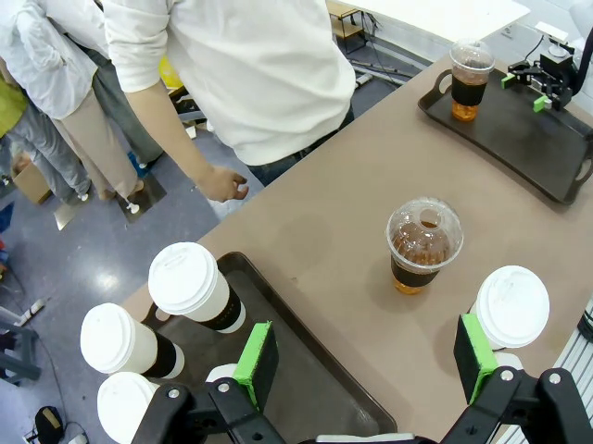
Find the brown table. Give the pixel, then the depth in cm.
[324, 250], 55.1 centimeters
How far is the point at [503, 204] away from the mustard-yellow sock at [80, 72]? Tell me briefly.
I can't spot any mustard-yellow sock.
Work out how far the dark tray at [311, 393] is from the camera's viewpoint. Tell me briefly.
The camera is 43.7 centimeters from the dark tray at [311, 393].
